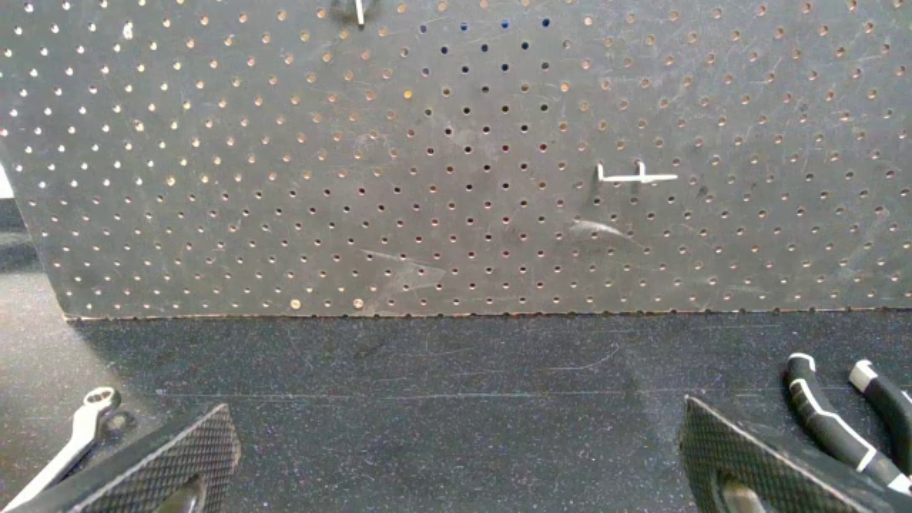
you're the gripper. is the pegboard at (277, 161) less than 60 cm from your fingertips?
Yes
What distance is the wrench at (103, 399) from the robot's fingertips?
32.2 cm
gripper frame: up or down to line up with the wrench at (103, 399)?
Down
